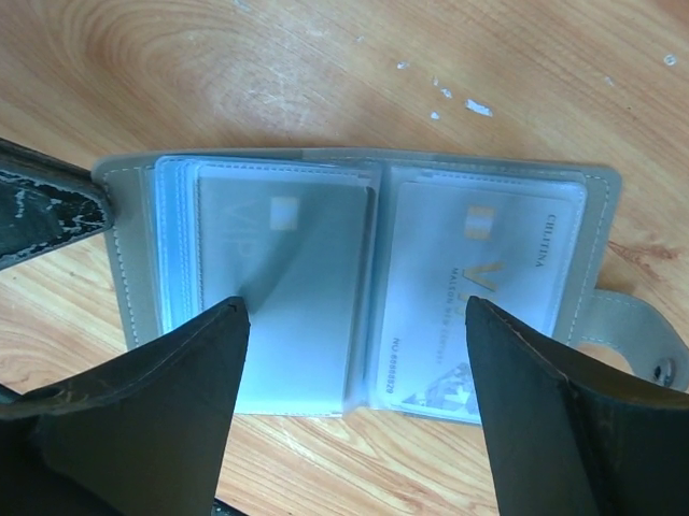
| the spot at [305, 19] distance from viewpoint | 5in. |
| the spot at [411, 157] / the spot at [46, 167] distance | 4in. |
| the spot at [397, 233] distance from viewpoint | 6in. |
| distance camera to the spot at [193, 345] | 4in. |
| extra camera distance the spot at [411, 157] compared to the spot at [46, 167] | 1in. |
